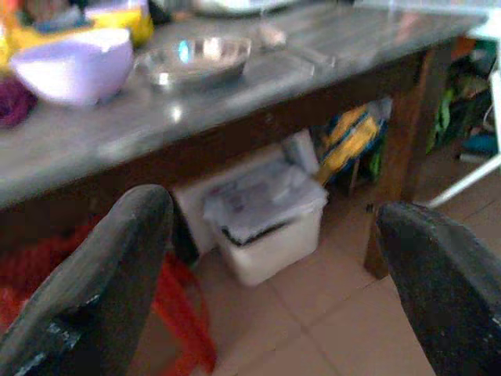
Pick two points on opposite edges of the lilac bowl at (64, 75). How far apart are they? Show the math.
Actual span ≈ 12.7 cm
Opposite edges: (27, 87), (132, 54)
Span in the image = √((132 − 27)² + (87 − 54)²) = 110 px
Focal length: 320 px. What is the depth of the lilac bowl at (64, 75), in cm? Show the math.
Depth = focal length × actual span / span in the image = 320 × 12.7 / 110 = 36.9 cm
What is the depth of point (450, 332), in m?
0.07
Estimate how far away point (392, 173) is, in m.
0.72
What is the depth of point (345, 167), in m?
1.02
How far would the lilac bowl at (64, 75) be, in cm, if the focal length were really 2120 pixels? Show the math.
Depth = focal length × actual span / span in the image = 2120 × 12.7 / 110 = 244.8 cm
